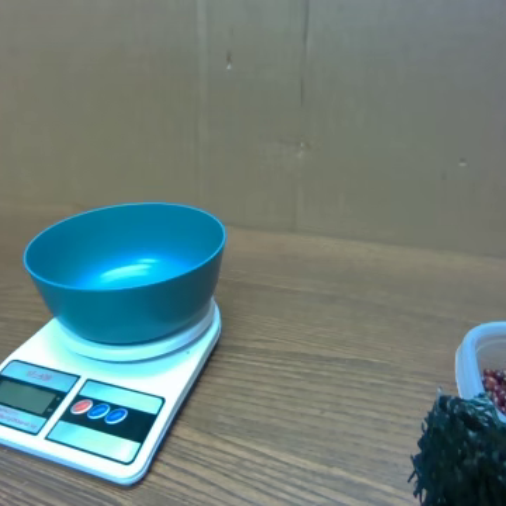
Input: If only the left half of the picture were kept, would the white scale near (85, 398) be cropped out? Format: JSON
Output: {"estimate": "no"}
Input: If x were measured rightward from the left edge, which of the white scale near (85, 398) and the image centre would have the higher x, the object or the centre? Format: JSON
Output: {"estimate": "the centre"}
